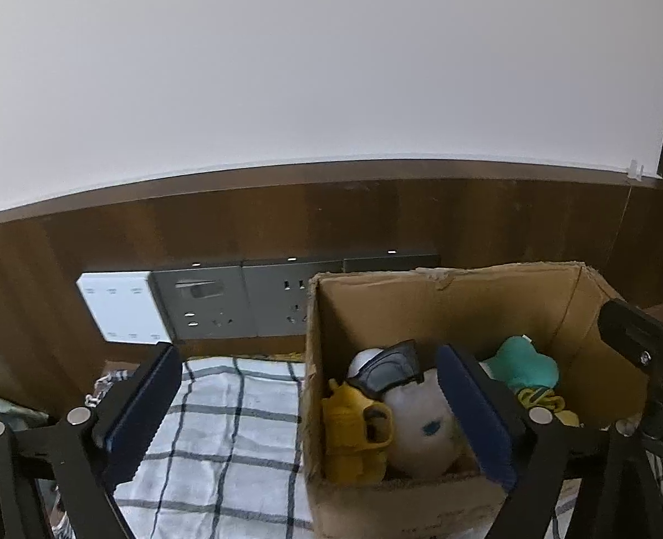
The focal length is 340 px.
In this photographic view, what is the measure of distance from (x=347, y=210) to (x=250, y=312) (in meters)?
0.129

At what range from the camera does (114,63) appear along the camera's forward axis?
208mm

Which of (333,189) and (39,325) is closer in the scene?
(333,189)

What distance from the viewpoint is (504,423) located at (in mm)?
71

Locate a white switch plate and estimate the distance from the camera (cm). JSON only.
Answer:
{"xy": [120, 305], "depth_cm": 28.5}

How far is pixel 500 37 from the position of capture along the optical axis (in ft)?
0.723

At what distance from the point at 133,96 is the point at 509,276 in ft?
1.109

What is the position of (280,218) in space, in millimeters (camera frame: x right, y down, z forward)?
(-39, -39, 259)

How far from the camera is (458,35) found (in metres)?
0.221

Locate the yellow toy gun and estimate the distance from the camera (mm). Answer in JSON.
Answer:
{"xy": [355, 436], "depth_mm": 183}

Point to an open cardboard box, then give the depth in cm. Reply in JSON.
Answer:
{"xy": [402, 508], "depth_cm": 12.7}

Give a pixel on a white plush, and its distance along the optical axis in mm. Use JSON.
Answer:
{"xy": [424, 430], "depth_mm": 185}

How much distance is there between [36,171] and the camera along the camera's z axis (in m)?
0.248

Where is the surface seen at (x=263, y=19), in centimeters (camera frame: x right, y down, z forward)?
(-5.0, -19.2, 20.7)

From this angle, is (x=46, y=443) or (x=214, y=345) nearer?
(x=46, y=443)

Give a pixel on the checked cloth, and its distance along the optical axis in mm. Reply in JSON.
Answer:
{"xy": [214, 436], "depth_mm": 271}

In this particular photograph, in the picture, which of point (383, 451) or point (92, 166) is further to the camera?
point (92, 166)

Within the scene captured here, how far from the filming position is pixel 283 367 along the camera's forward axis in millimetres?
324

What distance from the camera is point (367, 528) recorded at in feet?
0.493

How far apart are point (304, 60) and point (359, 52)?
1.73 inches

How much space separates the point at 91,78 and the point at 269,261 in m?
0.236

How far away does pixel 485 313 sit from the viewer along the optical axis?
0.249m
